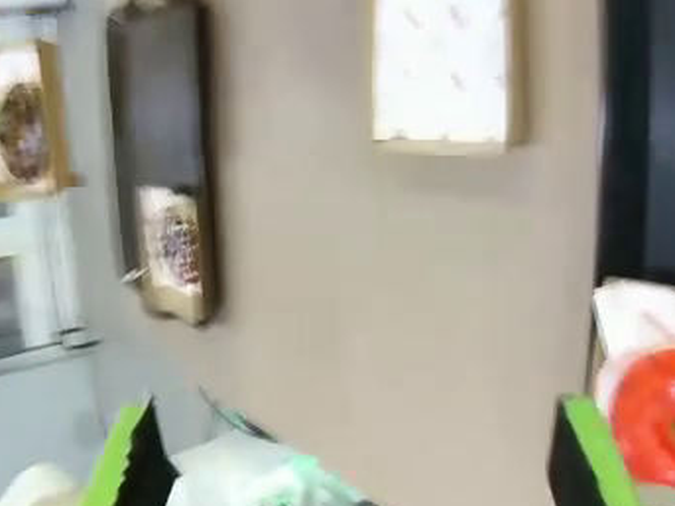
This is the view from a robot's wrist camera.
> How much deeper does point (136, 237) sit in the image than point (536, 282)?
About 19.2 inches.
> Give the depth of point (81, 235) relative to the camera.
About 158.2 inches.
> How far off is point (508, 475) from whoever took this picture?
About 19.7 inches.
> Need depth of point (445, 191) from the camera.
About 19.9 inches.
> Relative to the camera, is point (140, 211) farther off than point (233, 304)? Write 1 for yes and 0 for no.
1
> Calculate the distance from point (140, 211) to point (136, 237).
About 1.6 inches.
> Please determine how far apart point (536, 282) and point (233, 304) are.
About 16.6 inches.
